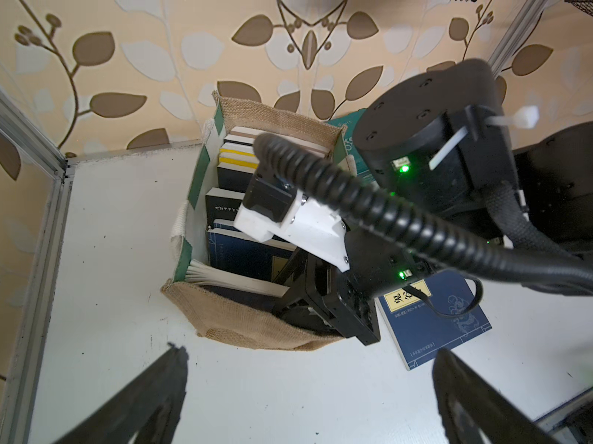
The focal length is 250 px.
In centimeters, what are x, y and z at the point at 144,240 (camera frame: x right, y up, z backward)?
(-29.2, -3.3, -49.7)

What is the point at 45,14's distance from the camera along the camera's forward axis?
420mm

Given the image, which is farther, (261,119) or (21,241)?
(21,241)

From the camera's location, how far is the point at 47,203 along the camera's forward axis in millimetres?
547

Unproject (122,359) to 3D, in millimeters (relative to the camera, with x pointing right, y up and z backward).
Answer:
(-267, -198, -398)

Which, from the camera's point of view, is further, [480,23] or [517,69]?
[517,69]

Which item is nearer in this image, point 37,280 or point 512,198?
point 512,198

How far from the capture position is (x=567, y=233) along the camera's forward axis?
12.0 centimetres

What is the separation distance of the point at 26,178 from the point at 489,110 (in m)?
0.76

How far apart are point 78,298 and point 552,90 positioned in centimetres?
114.0

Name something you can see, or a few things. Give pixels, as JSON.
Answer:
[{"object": "boxy tan burlap canvas bag", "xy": [249, 330]}]

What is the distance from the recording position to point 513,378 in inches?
15.68

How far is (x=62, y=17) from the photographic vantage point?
16.80 inches

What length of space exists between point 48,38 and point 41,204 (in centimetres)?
30.0

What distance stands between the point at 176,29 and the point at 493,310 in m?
0.78

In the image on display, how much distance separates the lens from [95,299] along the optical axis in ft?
1.44

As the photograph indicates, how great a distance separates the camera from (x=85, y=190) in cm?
54.6

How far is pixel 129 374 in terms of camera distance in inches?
15.27
